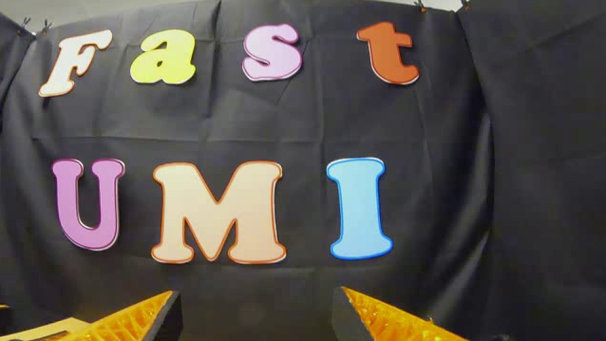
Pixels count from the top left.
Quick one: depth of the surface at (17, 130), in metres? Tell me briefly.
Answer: The camera sees the surface at (17, 130) at a depth of 0.703m.
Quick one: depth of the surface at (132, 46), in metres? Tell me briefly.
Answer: The camera sees the surface at (132, 46) at a depth of 0.857m.
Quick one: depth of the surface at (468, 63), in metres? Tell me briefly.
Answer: The camera sees the surface at (468, 63) at a depth of 0.916m.
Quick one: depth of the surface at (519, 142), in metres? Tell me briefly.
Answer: The camera sees the surface at (519, 142) at a depth of 0.738m.
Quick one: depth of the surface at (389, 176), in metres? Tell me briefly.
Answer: The camera sees the surface at (389, 176) at a depth of 0.820m.
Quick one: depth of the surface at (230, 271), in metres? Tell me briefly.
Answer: The camera sees the surface at (230, 271) at a depth of 0.727m.
